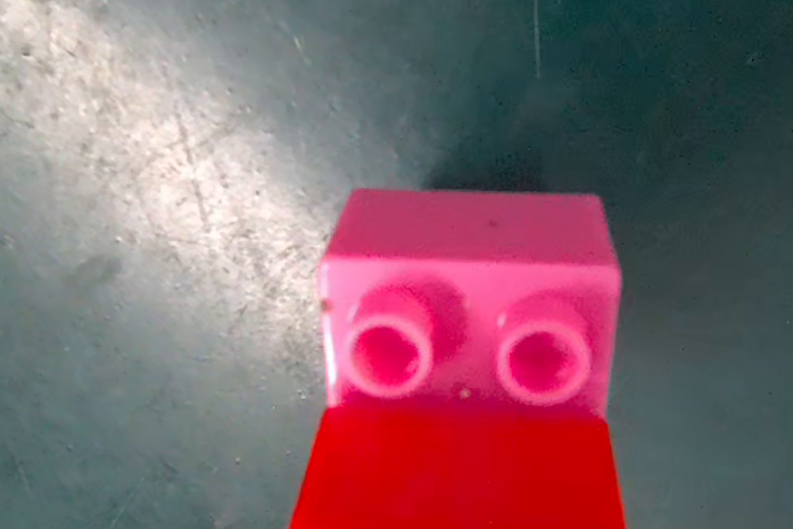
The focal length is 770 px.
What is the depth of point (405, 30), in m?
0.163
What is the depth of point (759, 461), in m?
0.203
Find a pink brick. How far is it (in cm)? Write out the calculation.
Location: (465, 284)
Endpoints: (321, 295), (617, 306)
Size in pixels = √((617 - 321)² + (306 - 295)²) = 296 px
True size ≈ 3.3 cm
Depth = focal length · true size / size in pixels = 770 · 3.3 / 296 = 8.6 cm
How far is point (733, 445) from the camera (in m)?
0.201
